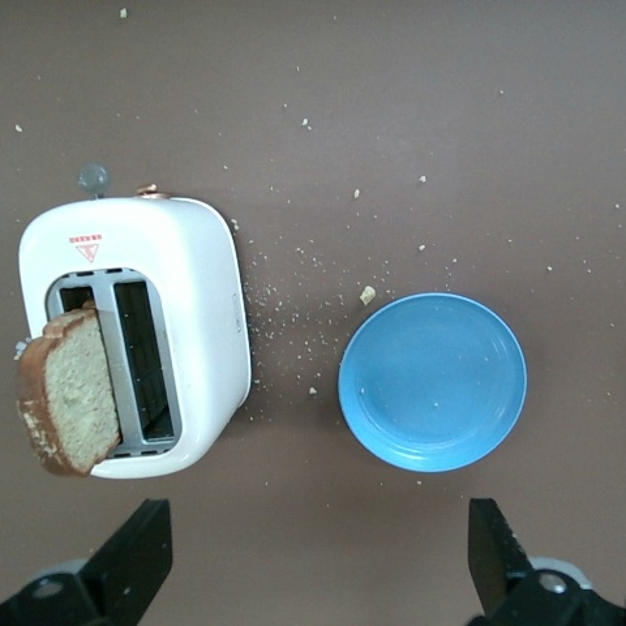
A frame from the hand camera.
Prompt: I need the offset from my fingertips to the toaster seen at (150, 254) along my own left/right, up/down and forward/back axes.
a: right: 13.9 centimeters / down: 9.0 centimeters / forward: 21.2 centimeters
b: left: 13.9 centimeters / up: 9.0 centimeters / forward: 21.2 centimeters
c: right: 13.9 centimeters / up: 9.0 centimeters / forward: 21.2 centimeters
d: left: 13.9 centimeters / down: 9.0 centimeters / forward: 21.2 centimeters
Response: b

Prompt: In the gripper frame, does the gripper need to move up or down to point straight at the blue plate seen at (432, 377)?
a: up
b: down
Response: b

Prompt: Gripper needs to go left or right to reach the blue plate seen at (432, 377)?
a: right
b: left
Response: a

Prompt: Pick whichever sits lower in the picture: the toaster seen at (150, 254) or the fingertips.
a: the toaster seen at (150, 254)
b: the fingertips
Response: b

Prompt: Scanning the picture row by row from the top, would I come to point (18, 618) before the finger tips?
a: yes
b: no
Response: b

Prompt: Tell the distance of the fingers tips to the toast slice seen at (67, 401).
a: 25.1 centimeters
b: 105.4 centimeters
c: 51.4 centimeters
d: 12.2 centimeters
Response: a

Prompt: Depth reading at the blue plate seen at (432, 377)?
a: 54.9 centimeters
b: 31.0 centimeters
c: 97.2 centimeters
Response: a

